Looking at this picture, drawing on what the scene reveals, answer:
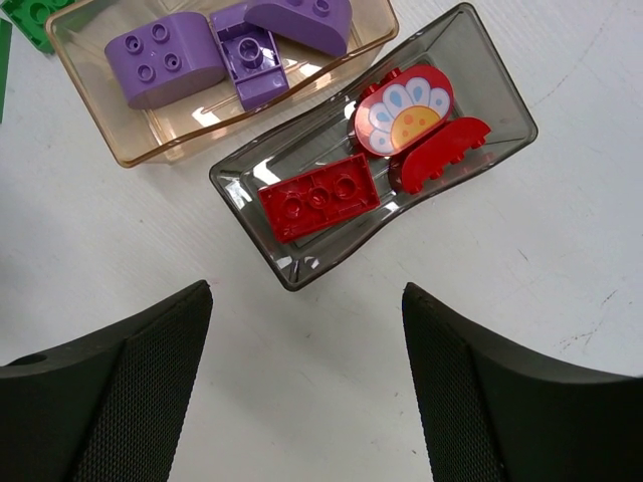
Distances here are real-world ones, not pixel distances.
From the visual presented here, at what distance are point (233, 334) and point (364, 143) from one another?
0.16 metres

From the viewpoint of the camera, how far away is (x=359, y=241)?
0.739 ft

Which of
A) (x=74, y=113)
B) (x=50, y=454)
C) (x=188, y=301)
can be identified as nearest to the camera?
(x=50, y=454)

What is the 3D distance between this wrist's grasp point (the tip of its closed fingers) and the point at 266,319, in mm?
145

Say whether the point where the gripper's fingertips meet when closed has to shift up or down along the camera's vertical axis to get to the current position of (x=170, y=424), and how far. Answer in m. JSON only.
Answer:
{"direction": "down", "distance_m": 0.033}

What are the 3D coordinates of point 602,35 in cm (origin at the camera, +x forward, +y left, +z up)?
(26.1, -18.8, 14.2)

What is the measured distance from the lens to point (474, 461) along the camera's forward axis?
0.263 ft

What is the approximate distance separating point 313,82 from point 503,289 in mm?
199

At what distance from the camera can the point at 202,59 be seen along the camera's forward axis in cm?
21.8

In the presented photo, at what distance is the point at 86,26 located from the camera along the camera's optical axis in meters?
0.25

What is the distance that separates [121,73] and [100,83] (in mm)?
12

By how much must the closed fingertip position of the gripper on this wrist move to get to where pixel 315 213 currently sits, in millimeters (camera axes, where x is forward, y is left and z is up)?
(83, -3, 36)

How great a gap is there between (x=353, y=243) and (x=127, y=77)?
15.8 centimetres

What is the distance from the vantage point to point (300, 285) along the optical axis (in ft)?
0.71

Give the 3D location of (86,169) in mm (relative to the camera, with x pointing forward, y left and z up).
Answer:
(264, 159, 53)

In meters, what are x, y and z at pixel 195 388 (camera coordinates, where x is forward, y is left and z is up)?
(0.293, 0.095, -0.106)

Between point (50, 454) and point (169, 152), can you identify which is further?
point (169, 152)

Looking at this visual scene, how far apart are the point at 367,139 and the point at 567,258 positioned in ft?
0.58

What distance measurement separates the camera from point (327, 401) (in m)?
0.30

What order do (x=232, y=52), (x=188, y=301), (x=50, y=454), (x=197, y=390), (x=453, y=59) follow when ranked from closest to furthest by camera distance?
(x=50, y=454) < (x=188, y=301) < (x=453, y=59) < (x=232, y=52) < (x=197, y=390)

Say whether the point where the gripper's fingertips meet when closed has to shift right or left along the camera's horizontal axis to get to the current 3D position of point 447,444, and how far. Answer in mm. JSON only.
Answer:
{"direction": "right", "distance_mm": 37}

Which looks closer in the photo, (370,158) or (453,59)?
(453,59)

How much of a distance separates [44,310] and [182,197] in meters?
0.13

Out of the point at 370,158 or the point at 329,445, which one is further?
the point at 329,445

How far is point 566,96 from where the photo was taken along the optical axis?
0.876 feet

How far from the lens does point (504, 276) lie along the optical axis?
0.29 metres

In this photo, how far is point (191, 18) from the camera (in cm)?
21.8
